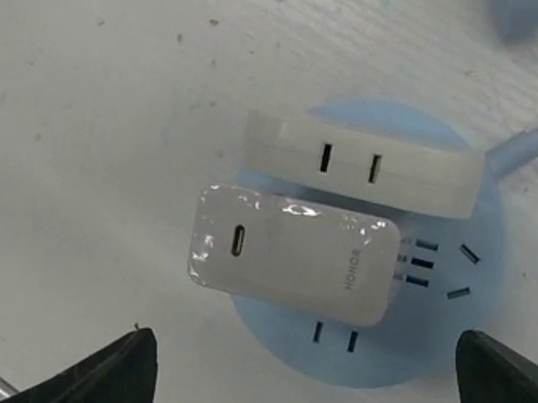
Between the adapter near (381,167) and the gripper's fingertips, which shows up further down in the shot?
the gripper's fingertips
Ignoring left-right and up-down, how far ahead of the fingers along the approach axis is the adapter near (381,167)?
0.036 m
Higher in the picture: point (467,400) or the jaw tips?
the jaw tips
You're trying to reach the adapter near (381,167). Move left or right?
right
